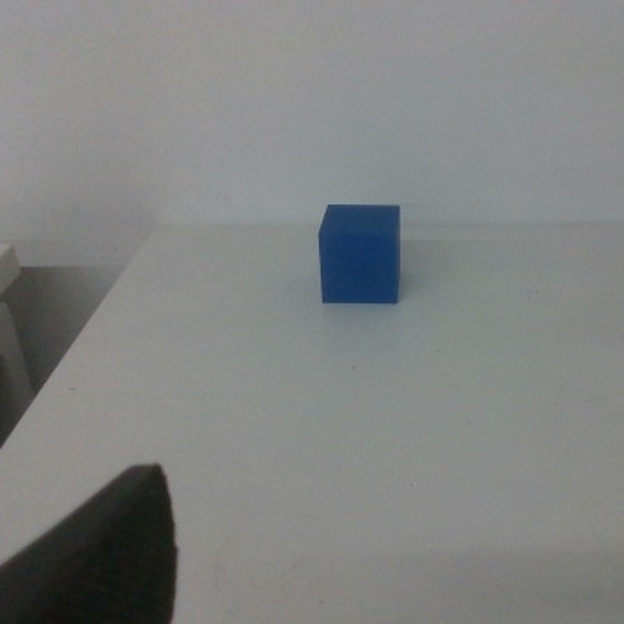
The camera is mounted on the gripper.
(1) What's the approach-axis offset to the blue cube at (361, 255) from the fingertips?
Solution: 39.0 centimeters
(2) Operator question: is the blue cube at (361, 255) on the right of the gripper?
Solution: no
